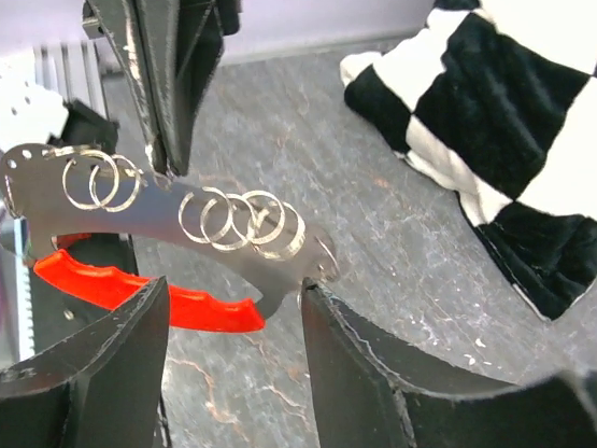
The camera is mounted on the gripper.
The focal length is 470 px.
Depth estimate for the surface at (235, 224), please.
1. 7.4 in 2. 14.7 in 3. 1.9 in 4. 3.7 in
1. 7.4 in
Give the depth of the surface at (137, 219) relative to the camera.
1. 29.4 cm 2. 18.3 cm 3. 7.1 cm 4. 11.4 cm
2. 18.3 cm
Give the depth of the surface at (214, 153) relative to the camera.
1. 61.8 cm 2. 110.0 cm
1. 61.8 cm
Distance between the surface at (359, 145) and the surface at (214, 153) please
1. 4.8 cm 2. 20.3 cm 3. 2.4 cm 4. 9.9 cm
2. 20.3 cm
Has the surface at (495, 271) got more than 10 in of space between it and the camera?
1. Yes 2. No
1. Yes
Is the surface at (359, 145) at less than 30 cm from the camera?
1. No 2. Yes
1. No
